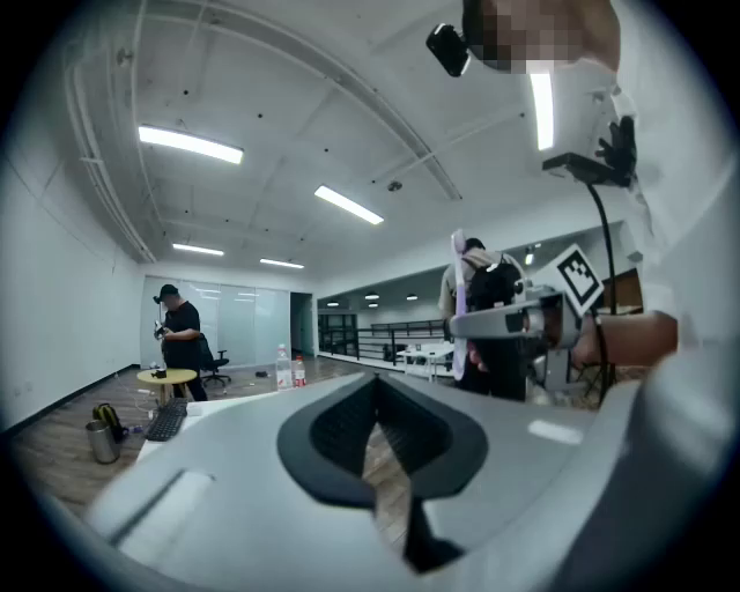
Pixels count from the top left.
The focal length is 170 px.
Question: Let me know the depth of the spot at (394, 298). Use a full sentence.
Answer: The spot at (394, 298) is at a depth of 17.7 feet.

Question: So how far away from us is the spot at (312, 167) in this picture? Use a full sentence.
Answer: Seen from the camera, the spot at (312, 167) lies at a depth of 8.2 feet.

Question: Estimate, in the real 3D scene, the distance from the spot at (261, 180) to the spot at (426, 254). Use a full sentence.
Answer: The actual distance between the spot at (261, 180) and the spot at (426, 254) is close to 11.5 feet.

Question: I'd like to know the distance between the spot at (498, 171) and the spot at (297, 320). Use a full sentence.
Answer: The spot at (498, 171) and the spot at (297, 320) sit about 22.9 feet from each other.

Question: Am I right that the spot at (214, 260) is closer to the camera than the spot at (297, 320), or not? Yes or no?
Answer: yes

